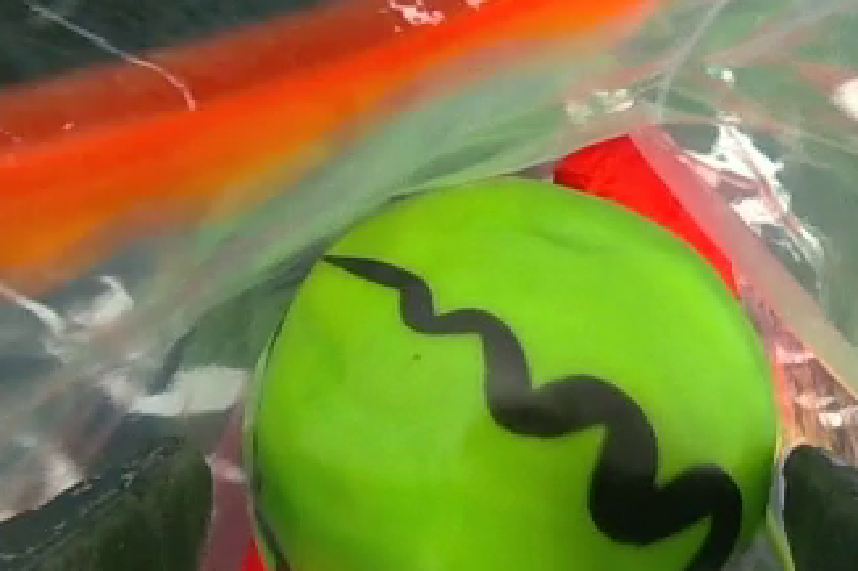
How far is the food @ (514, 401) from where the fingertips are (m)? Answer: 0.018
